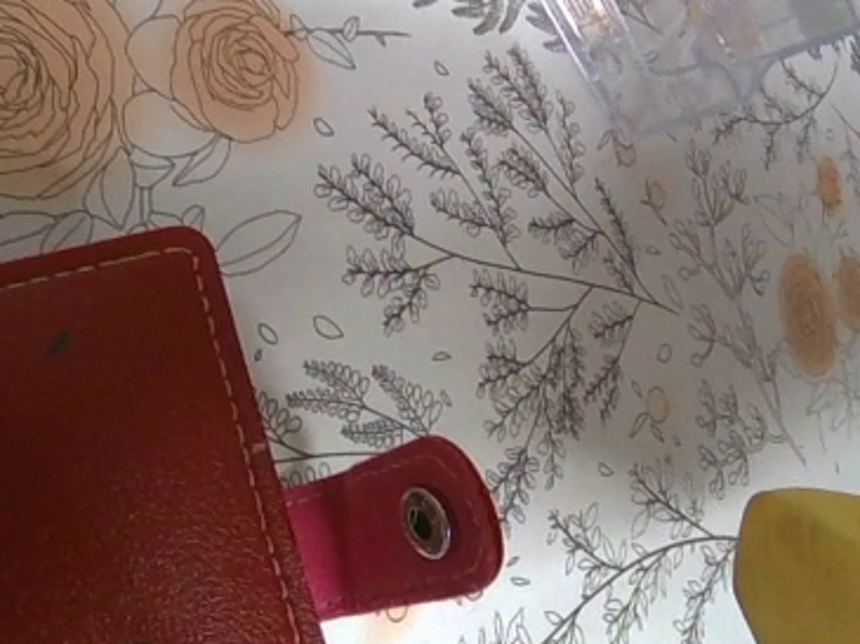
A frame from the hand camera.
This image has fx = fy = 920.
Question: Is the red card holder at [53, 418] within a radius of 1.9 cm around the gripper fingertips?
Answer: nope

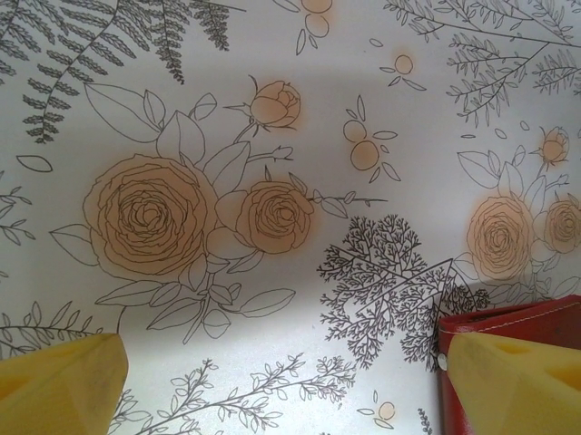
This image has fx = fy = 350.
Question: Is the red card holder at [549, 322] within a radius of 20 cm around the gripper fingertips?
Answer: yep

